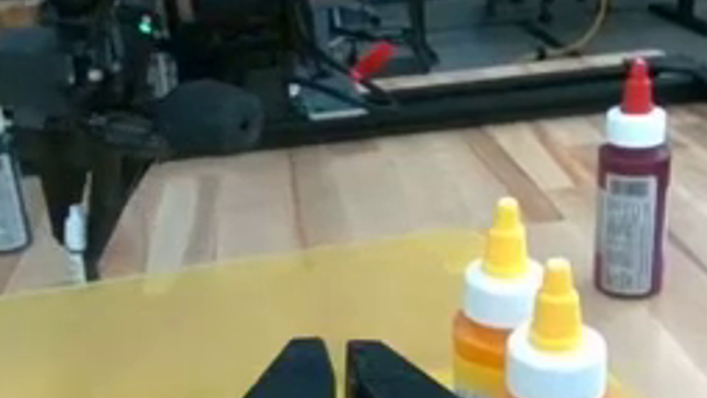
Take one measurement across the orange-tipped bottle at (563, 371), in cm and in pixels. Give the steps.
Physical size ≈ 2.6 cm
Endpoints: (507, 371), (605, 371)
Size in the image = 605 - 507 = 98 px
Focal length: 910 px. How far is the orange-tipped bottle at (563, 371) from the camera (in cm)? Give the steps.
Depth = focal length * physical size / size in the image = 910 * 2.6 / 98 = 24.1 cm
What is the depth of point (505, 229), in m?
0.29
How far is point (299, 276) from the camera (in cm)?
40.2
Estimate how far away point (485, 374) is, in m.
0.30
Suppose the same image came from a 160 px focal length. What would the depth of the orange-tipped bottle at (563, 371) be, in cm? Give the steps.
Depth = focal length * physical size / size in the image = 160 * 2.6 / 98 = 4.2 cm
